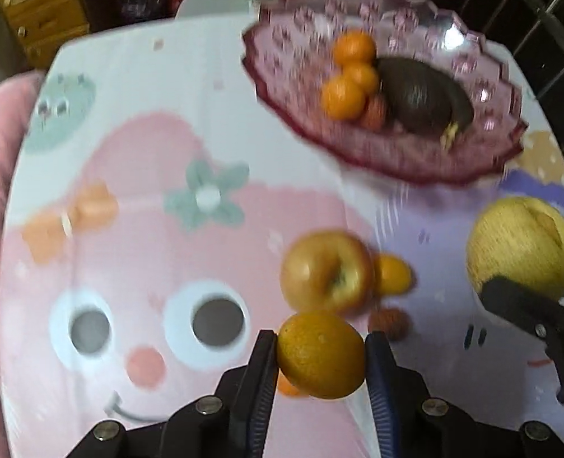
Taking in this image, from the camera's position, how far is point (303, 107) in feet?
0.95

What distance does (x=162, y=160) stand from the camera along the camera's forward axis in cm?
29.7

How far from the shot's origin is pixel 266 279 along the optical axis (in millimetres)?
265

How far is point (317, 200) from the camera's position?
29.0 centimetres

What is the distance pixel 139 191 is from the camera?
11.24 inches

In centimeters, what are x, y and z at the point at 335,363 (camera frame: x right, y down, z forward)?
(1.7, 4.4, 10.5)

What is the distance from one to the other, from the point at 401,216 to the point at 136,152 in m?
0.25

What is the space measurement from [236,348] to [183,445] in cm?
18.9

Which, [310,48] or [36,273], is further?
[310,48]

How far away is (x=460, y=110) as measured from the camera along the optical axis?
0.29m

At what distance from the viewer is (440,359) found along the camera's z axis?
24.7cm

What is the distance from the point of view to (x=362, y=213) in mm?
288

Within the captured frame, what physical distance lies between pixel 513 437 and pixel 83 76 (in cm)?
46.7

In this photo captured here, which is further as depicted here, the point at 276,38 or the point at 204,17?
the point at 204,17

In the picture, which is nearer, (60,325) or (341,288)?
(341,288)

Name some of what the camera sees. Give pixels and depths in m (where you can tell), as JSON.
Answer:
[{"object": "apple", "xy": [327, 271], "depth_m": 0.212}, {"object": "small orange", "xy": [394, 275], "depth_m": 0.243}, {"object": "lychee", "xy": [388, 324]}]

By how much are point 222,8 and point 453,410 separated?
0.84m

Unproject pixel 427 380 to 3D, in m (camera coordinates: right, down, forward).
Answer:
(0.116, 0.121, 0.240)
